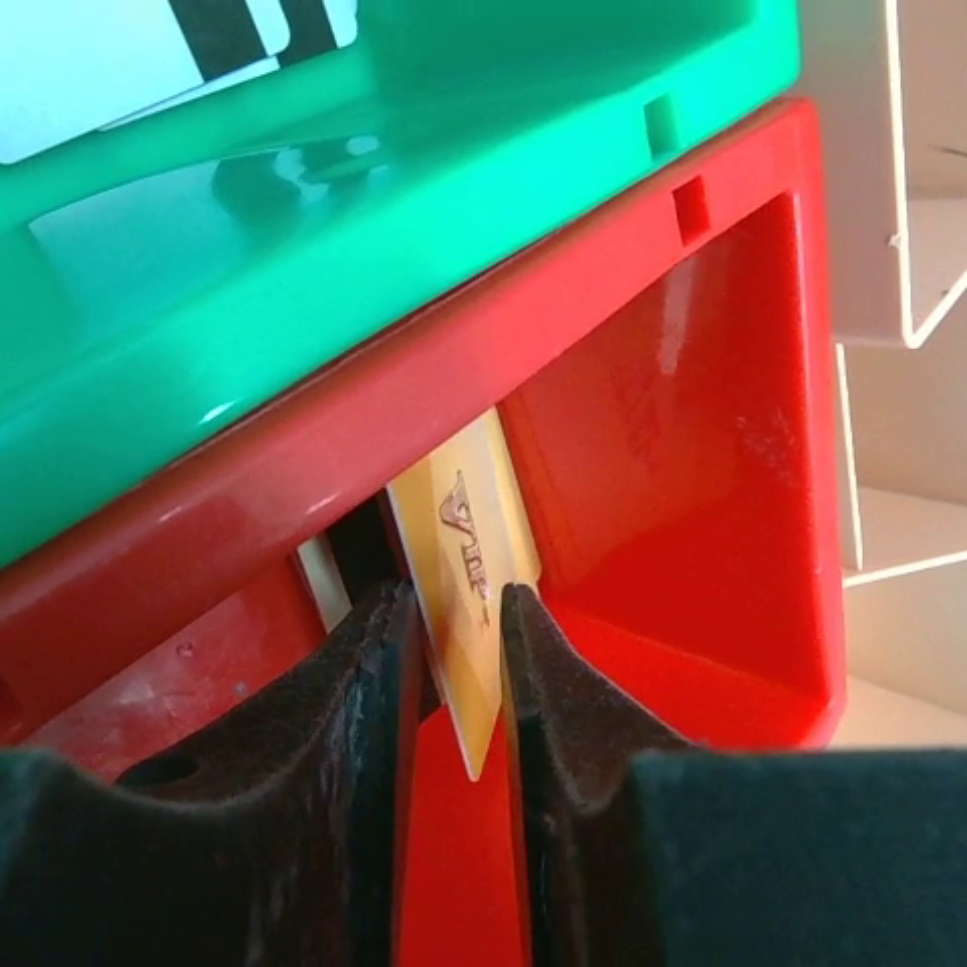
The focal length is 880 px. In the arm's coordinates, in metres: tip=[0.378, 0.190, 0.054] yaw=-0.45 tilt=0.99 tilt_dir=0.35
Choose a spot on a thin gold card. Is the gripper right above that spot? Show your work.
Thin gold card: pixel (460, 540)
Where the gripper would land: (454, 598)
Offset right in the picture ≈ 0.006 m
Offset up in the picture ≈ 0.008 m
Picture right, in the arm's axes = (cos(yaw), sin(yaw)) = (cos(-0.45), sin(-0.45)) = (0.900, -0.435)
Picture up, in the arm's axes = (-sin(yaw), cos(yaw)) = (0.435, 0.900)
Move = offset right * picture right + offset up * picture up = 0.006 * (0.900, -0.435) + 0.008 * (0.435, 0.900) = (0.009, 0.005) m
New position = tip + move = (0.378, 0.190) + (0.009, 0.005) = (0.387, 0.195) m
Distance to move = sqrt(0.009^2 + 0.005^2) = 0.010 m
Lined up (within 0.02 m)? 0.010 < 0.02, so yes
